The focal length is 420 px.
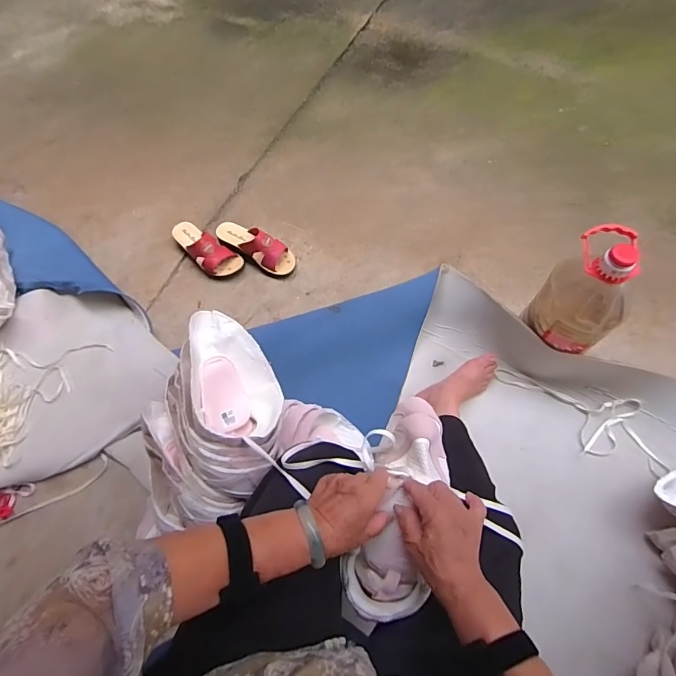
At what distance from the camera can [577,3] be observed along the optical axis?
1624mm

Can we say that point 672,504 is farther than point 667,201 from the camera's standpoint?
No

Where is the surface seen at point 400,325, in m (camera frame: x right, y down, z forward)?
(0.141, -0.028, 0.957)

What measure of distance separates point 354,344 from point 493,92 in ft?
3.496

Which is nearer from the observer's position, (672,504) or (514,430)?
(672,504)

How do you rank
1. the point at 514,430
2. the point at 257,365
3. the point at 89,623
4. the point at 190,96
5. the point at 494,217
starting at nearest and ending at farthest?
the point at 89,623 < the point at 257,365 < the point at 514,430 < the point at 494,217 < the point at 190,96

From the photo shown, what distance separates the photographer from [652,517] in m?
0.806

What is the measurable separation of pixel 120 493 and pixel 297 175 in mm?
954

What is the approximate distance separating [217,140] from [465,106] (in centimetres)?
82.3

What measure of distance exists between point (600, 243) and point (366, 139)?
852 mm

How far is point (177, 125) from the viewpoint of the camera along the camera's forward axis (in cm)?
138.7

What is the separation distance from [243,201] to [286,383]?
22.52 inches

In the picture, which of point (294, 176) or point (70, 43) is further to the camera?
point (70, 43)

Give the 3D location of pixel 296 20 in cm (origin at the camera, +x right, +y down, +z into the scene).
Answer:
(-15.7, -121.2, 161.1)

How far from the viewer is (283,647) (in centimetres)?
41.9

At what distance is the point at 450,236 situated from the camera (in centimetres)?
113.0

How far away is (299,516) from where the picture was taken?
0.424m

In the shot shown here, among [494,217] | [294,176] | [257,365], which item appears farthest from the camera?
[294,176]

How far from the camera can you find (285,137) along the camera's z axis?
1326mm

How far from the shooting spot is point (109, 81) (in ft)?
4.961

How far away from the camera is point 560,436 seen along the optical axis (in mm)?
907

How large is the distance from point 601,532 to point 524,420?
245 mm

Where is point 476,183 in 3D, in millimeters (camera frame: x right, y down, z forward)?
(399, -443, 1214)
